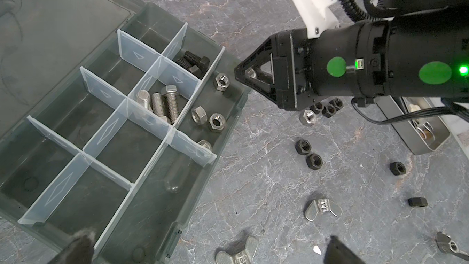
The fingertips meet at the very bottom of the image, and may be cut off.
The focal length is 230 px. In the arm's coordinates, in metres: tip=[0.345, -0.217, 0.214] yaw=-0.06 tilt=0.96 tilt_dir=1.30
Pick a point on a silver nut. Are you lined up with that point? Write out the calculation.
Silver nut: pixel (198, 115)
Going straight down, the gripper lands at: (156, 243)
Error right in the picture ≈ 0.042 m
Error up in the picture ≈ 0.147 m
Picture right, in the arm's axes = (cos(yaw), sin(yaw)) = (cos(-0.06), sin(-0.06)) = (0.998, -0.060)
Picture up, in the arm's axes = (-sin(yaw), cos(yaw)) = (0.060, 0.998)
Move = error right · picture right + error up · picture up = 0.042 · (0.998, -0.060) + 0.147 · (0.060, 0.998) = (0.051, 0.144) m
Target = tip + move = (0.345, -0.217) + (0.051, 0.144) = (0.396, -0.073) m
Distance to move = √(0.051² + 0.144²) = 0.153 m
Lined up (within 0.02 m)? 0.153 ≥ 0.02, so no
